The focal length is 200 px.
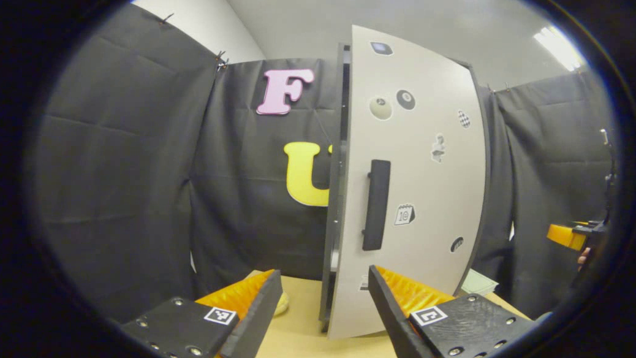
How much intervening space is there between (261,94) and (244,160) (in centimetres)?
43.5

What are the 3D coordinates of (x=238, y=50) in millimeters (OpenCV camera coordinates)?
(-891, -1577, 1568)

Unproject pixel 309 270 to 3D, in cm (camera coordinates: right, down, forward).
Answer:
(-4.6, 49.3, 83.5)

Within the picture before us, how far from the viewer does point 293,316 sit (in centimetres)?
55.0

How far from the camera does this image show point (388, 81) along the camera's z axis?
1.130ft

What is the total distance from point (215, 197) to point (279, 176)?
353mm

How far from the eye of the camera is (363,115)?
0.344 meters

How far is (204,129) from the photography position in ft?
2.995

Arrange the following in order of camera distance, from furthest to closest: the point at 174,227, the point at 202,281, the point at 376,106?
the point at 202,281
the point at 174,227
the point at 376,106

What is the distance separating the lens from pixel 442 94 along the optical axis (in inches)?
13.81

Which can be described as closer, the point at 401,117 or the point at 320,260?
the point at 401,117

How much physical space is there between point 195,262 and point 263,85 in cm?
119.4

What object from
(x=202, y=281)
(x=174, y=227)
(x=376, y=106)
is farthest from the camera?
(x=202, y=281)

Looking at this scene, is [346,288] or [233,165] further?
[233,165]

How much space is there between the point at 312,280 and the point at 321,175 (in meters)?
0.589

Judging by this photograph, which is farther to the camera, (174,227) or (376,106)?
(174,227)

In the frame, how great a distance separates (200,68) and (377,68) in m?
1.104

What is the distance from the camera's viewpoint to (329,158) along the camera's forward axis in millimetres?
857

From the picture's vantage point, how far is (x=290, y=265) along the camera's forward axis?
84.3 centimetres

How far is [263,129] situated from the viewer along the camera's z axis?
91.7 centimetres

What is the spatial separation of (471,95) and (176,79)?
1.261 m

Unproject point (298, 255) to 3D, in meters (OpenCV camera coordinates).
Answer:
(-0.091, 0.401, 0.833)

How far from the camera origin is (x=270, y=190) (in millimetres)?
855
